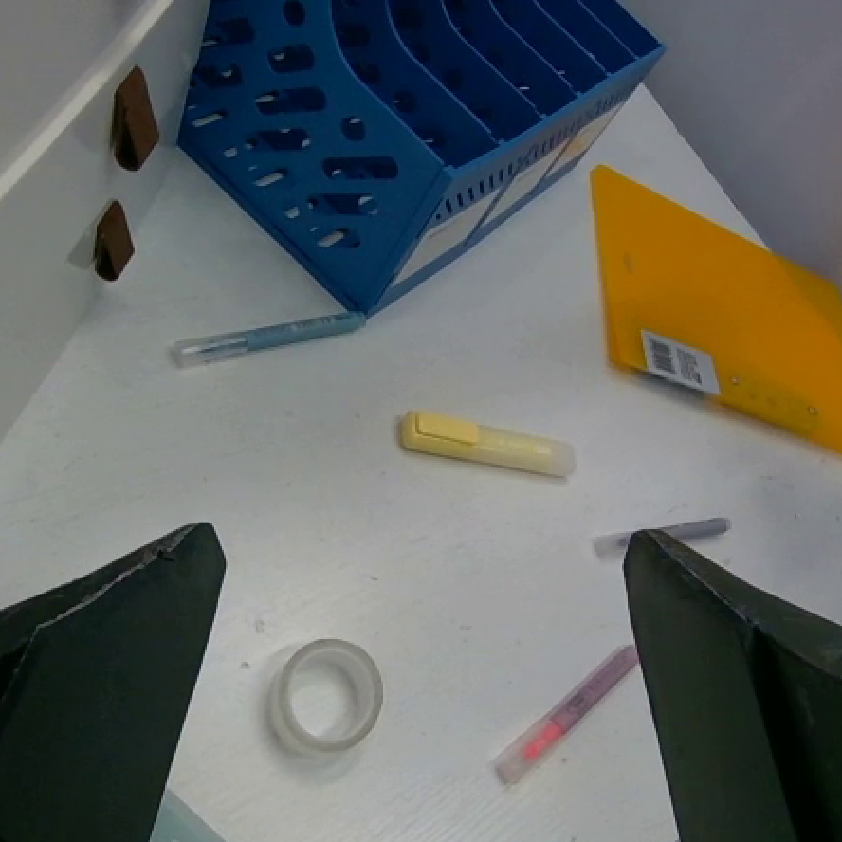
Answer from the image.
If you cut out the yellow highlighter @ (490, 444) and the blue pen @ (268, 340) and pasted them in a row reversing their left-to-right order, which would be leftmost, the blue pen @ (268, 340) or the yellow highlighter @ (490, 444)?
A: the yellow highlighter
B: the blue pen
-> A
In image pixel coordinates, with x growing rightward, does the yellow highlighter @ (490, 444) have a smaller x value than the blue pen @ (268, 340)?
A: yes
B: no
-> B
